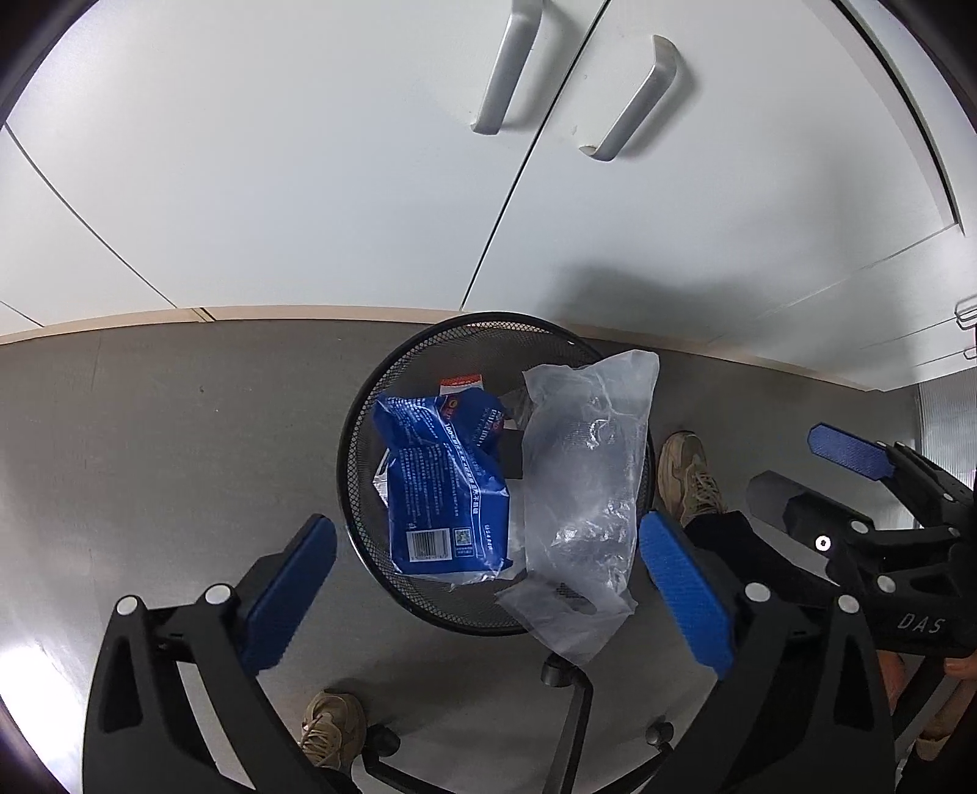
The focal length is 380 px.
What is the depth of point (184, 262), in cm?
25.7
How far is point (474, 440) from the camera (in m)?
0.240
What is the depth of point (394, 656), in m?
0.452
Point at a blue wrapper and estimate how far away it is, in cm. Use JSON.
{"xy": [446, 484], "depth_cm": 24.3}
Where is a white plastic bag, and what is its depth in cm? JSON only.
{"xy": [578, 404], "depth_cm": 25.0}
